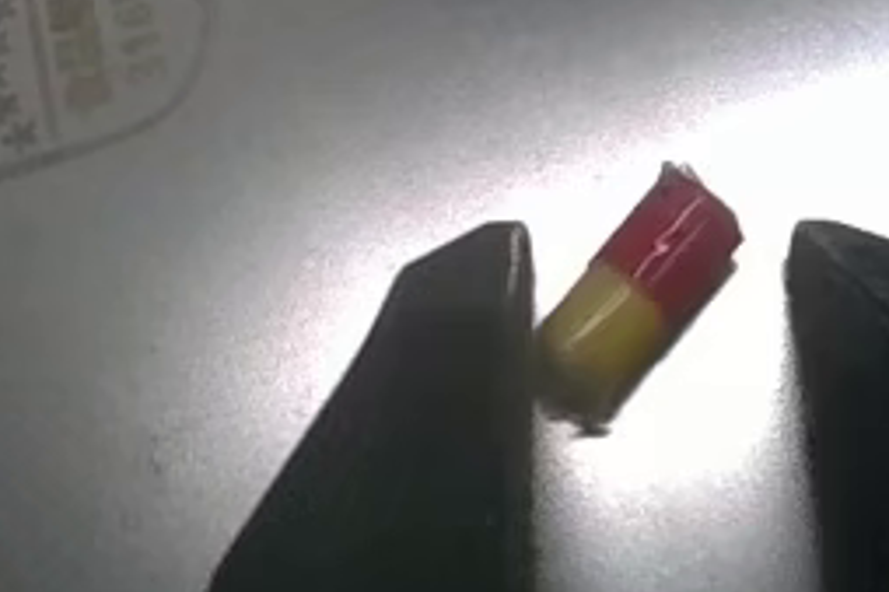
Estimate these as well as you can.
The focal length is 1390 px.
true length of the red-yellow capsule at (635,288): 2.0cm
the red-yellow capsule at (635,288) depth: 10.1cm
